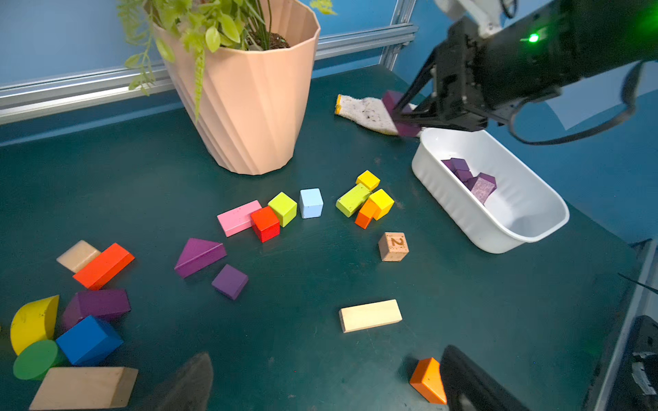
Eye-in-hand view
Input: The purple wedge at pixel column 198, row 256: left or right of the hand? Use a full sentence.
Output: Horizontally, the purple wedge at pixel column 198, row 256 is offset from the gripper to the left.
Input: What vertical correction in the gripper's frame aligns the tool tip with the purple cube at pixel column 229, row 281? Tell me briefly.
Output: You'd move 0.093 metres down.
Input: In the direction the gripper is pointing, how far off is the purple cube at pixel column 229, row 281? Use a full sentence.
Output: The forward offset of the purple cube at pixel column 229, row 281 from the gripper's fingertips along the approach axis is 0.153 metres.
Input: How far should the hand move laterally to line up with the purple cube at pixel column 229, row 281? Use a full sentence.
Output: Compared with the fingertips, the purple cube at pixel column 229, row 281 sits off to the side by 0.112 metres to the left.
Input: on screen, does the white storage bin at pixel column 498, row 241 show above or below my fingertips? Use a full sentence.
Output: The white storage bin at pixel column 498, row 241 appears above the fingertips in the image.
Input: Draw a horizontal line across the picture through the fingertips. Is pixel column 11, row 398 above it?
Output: No.
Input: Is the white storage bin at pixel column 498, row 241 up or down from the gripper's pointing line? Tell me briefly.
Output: It's down in the gripper's frame.
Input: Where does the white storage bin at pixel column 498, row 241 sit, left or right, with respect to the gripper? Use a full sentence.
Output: Compared with the jaws, the white storage bin at pixel column 498, row 241 is off to the right.
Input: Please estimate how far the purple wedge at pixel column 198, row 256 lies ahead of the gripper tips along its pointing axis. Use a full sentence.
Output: The forward offset of the purple wedge at pixel column 198, row 256 from the gripper's fingertips along the approach axis is 0.164 metres.
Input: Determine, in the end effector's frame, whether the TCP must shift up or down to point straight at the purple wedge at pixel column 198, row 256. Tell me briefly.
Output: Move down.
